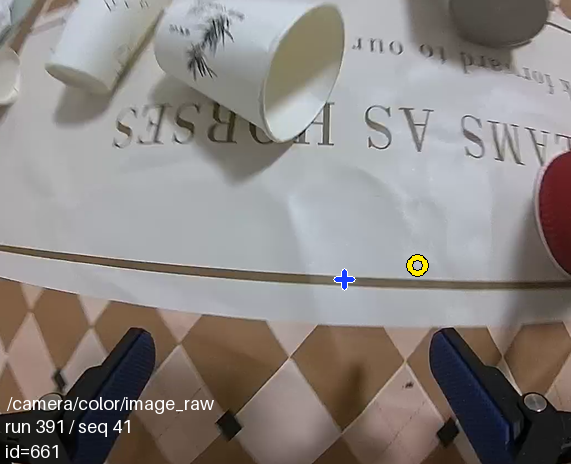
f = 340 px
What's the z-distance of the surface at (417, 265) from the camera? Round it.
16 centimeters.
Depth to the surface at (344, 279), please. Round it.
17 centimeters.
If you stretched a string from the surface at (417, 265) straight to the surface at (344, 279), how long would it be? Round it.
4 centimeters.
